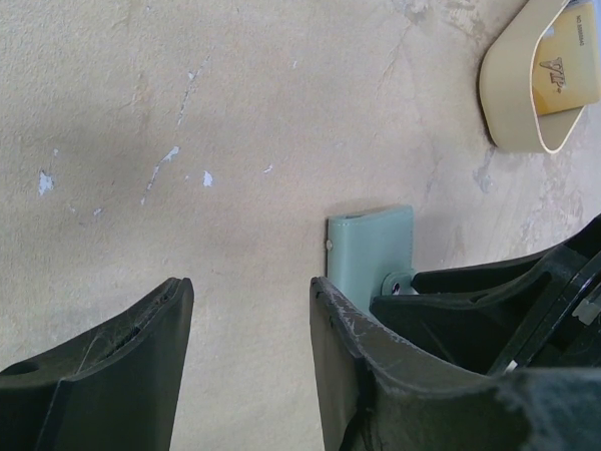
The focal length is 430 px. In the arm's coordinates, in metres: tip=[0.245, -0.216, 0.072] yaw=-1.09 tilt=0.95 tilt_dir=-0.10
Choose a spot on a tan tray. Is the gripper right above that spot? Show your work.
Tan tray: pixel (523, 132)
Going straight down, the gripper lands at: (168, 259)
Gap right in the picture ≈ 0.282 m
Gap up in the picture ≈ 0.076 m
Picture right, in the arm's axes = (cos(yaw), sin(yaw)) = (cos(-1.09), sin(-1.09)) = (0.462, -0.887)
Picture up, in the arm's axes = (-sin(yaw), cos(yaw)) = (0.887, 0.462)
Move = gap right × picture right + gap up × picture up = 0.282 × (0.462, -0.887) + 0.076 × (0.887, 0.462) = (0.198, -0.215) m
New position = tip + move = (0.245, -0.216) + (0.198, -0.215) = (0.443, -0.431) m
Distance to move = √(0.198² + (-0.215)²) = 0.292 m
Lined up (within 0.02 m)? 0.292 ≥ 0.02, so no
